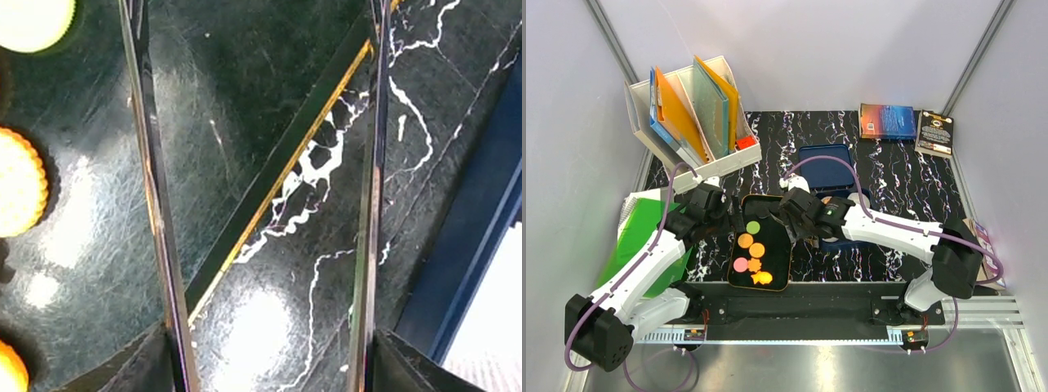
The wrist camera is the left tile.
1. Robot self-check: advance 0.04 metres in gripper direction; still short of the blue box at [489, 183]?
yes
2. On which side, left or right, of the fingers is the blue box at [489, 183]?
right
